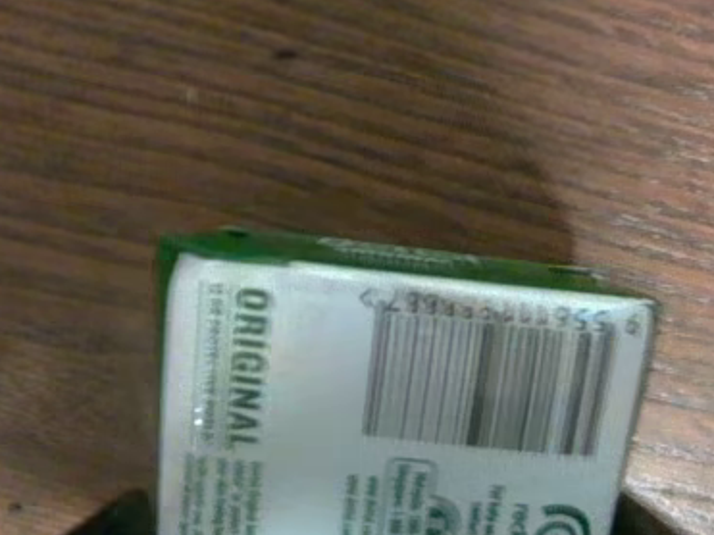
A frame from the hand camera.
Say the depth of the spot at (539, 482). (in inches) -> 2.6 inches
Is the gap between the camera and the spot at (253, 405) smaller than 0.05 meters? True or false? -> false
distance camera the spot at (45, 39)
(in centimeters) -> 9.0 centimeters
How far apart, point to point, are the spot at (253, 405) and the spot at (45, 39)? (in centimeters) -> 6.3 centimeters
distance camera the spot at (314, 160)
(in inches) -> 3.6 inches
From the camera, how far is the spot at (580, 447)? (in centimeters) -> 6.6 centimeters
